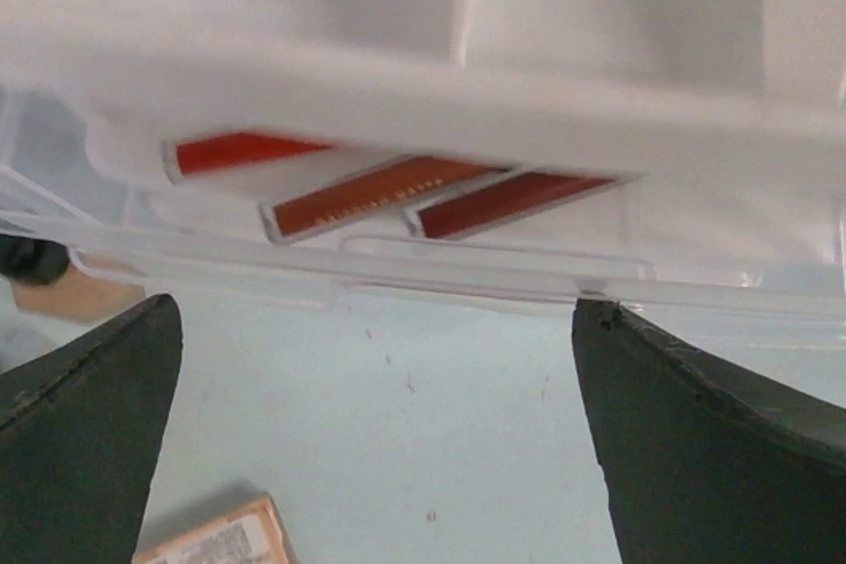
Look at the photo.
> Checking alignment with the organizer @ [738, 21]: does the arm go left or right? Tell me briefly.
Going by the photo, right.
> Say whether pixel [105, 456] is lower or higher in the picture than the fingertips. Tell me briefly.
In the picture, pixel [105, 456] appears lower than the fingertips.
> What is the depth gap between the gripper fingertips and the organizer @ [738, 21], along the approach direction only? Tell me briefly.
Approximately 3.6 centimetres.
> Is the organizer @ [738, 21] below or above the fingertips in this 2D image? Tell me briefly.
In the 2D image, the organizer @ [738, 21] is above the fingertips.
